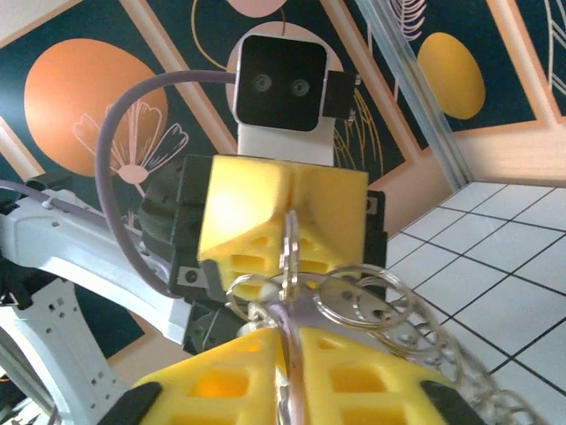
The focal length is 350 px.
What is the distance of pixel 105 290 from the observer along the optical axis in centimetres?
28.8

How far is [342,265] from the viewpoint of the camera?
9.7 centimetres

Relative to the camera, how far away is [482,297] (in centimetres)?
45.5

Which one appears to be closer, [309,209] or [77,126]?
[309,209]

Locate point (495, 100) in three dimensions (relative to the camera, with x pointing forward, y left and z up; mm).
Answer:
(615, -378, 205)

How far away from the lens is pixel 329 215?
0.092m

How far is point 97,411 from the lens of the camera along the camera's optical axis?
15.91 inches

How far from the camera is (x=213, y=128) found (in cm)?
72.5

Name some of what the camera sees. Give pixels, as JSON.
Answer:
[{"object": "fine chain", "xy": [464, 376]}, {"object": "keyring", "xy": [294, 347]}]

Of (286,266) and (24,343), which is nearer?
(286,266)

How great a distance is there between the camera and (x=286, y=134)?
0.573 feet

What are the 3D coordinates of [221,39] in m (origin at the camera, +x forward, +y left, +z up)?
(0.703, 0.124, 0.357)

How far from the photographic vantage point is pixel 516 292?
16.95 inches

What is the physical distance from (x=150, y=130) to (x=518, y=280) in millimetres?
677

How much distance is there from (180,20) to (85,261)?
1.916 feet

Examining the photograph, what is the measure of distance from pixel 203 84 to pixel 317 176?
693mm

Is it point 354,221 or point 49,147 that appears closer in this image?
point 354,221

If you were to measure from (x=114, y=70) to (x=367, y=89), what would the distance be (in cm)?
52.3
